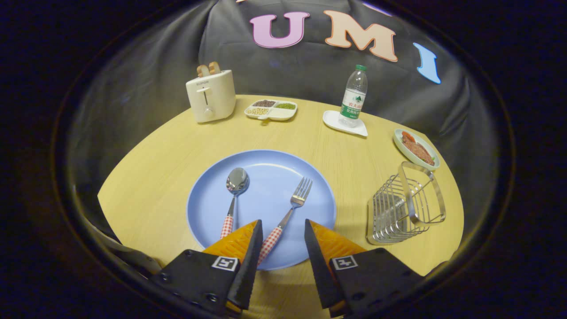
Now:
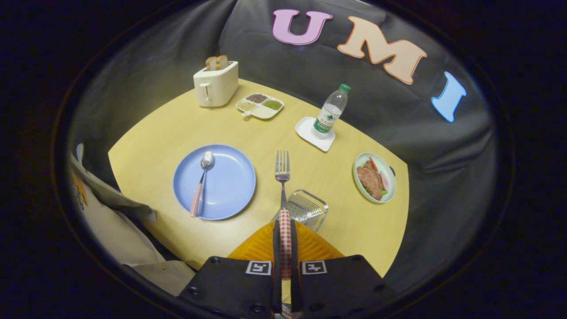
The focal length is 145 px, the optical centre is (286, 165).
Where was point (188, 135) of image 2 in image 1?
[194, 154]
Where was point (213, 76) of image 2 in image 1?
[211, 79]
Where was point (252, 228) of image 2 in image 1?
hidden
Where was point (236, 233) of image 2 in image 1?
hidden
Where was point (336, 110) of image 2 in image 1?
[361, 91]
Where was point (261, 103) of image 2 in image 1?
[272, 106]
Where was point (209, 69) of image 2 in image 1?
[203, 76]
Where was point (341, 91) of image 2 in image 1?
[358, 71]
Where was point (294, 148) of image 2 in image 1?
[337, 140]
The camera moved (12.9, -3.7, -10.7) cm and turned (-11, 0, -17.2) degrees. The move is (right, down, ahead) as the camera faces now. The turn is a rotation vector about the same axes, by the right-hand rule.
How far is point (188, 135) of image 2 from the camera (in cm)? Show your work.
Match in image 1: (194, 154)
Lens distortion: too large to triangulate
Estimated depth ≈ 39.2 cm
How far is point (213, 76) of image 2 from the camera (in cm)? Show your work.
Match in image 1: (211, 79)
Lens distortion: too large to triangulate
Estimated depth ≈ 34.2 cm
